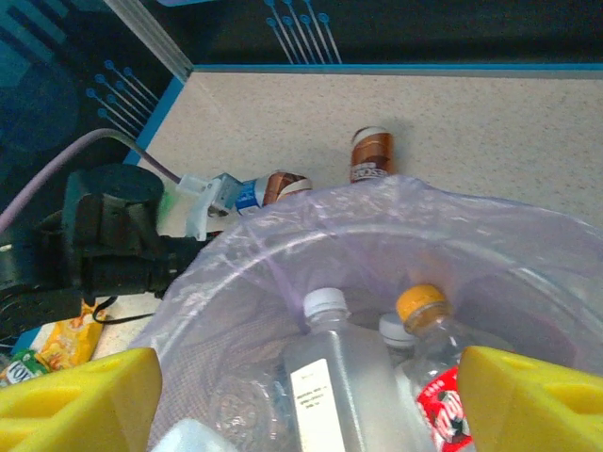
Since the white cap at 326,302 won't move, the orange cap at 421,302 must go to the left in the image to meet it.
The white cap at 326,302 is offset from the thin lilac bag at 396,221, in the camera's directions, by 3.1 centimeters to the left, 5.3 centimeters down and 6.3 centimeters forward.
